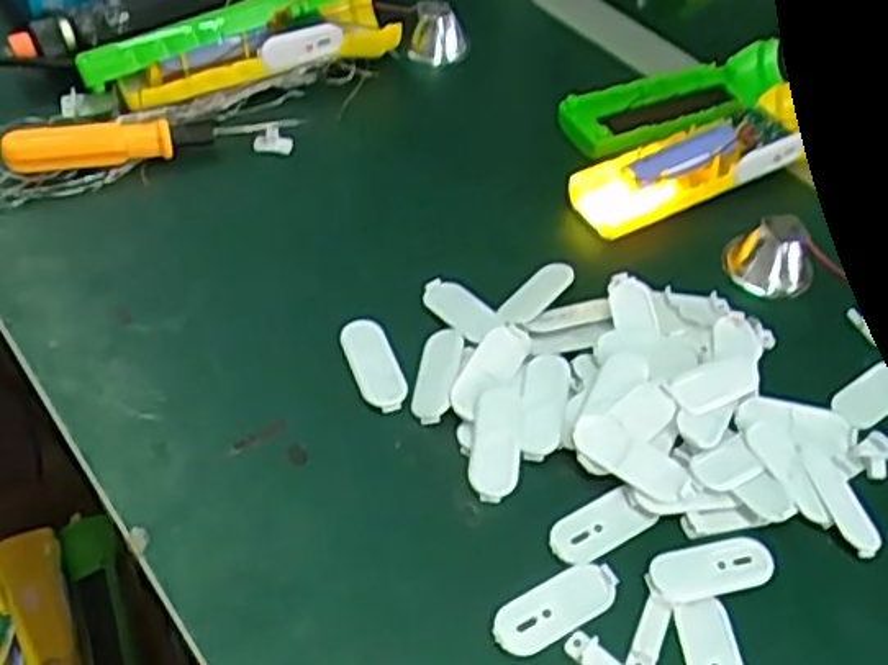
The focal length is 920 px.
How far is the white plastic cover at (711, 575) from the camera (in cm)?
34.5
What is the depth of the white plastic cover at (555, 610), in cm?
33.4
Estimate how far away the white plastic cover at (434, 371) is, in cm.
39.9
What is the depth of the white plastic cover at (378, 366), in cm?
39.8
